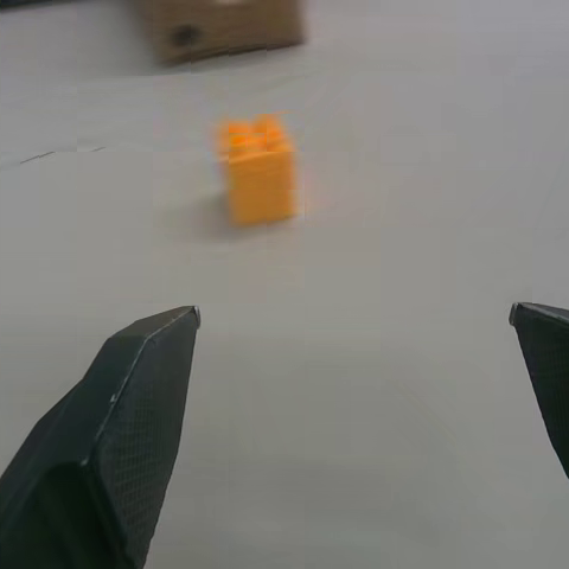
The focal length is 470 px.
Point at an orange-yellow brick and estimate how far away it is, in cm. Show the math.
Location: (255, 151)
Opposite edges: (252, 124), (268, 221)
Apparent size = √((268 - 252)² + (221 - 124)²) = 98 px
Physical size ≈ 4.7 cm
Distance = focal length · physical size / apparent size = 470 · 4.7 / 98 = 22.5 cm
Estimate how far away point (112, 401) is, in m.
0.061
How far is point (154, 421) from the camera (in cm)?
7.2
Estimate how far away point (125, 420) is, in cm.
6.3
